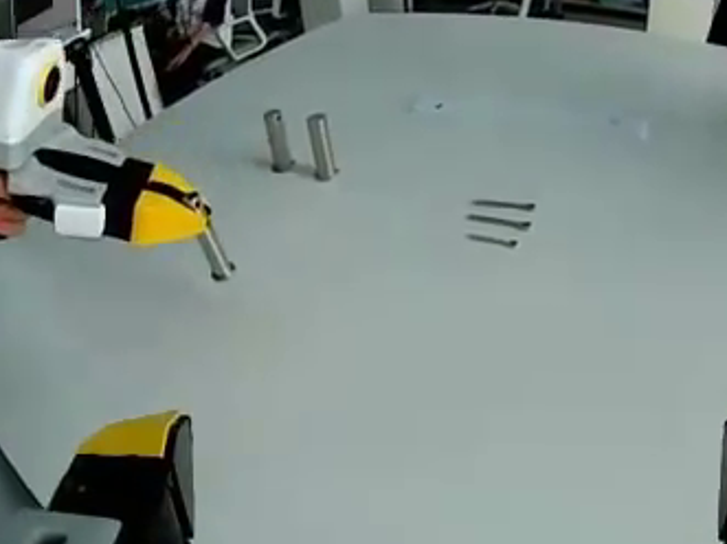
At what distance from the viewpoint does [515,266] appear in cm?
33.2

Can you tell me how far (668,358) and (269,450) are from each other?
0.812 ft

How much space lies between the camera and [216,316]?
33.8 cm

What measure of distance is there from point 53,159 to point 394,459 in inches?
10.59

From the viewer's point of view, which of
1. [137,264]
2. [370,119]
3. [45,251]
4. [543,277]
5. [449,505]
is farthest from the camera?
[370,119]

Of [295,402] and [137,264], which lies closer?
[295,402]

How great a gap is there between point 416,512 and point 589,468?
92mm

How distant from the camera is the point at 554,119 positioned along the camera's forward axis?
504 millimetres

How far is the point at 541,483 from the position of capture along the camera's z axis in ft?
0.686

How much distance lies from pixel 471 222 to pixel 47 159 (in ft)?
1.062

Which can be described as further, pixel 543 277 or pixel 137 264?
pixel 137 264

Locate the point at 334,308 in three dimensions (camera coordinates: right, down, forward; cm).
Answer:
(-2.0, 2.6, 32.9)

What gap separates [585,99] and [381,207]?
351mm

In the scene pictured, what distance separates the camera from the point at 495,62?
693 mm

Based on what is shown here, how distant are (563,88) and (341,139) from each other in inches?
12.78

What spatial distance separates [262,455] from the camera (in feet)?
0.817

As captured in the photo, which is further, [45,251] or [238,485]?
[45,251]

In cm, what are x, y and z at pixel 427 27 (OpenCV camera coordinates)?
(13.1, -54.8, 93.7)

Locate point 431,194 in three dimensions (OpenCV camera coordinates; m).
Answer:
(0.062, -0.071, 0.417)

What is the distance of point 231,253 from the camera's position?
394mm

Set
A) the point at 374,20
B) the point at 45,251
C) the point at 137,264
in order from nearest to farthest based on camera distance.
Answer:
1. the point at 137,264
2. the point at 45,251
3. the point at 374,20

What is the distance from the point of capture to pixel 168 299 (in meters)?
0.361

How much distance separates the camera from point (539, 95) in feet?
1.854
